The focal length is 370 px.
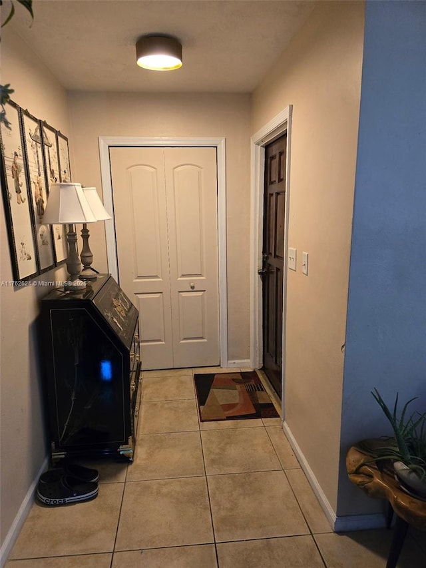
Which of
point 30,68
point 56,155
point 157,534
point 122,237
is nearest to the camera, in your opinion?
point 157,534

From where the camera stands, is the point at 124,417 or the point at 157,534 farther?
the point at 124,417

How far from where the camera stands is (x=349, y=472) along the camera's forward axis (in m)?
1.53

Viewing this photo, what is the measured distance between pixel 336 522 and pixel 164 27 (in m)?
2.54

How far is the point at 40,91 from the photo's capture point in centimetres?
223

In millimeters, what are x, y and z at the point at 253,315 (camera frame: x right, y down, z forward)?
(364, 278, 3311)

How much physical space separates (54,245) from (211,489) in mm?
1695

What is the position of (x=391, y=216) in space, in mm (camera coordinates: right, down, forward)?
(704, -268, 1473)

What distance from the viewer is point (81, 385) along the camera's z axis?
208 cm

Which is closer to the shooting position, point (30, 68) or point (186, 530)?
point (186, 530)

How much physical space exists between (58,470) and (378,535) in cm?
164

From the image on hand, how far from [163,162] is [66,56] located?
3.41 ft

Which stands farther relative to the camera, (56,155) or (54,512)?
(56,155)

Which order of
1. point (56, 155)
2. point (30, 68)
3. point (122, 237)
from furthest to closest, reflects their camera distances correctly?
point (122, 237), point (56, 155), point (30, 68)

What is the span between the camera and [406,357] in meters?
1.61

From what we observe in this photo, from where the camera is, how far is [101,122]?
2.94 meters

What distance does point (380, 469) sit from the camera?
1506mm

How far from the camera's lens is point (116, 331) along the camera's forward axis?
2.08 meters

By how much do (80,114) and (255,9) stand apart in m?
1.70

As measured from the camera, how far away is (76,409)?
2102 millimetres

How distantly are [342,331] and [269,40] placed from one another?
1.63 meters

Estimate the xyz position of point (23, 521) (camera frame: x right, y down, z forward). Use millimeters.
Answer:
(-904, 1131, 1778)

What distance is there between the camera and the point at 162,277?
10.7ft
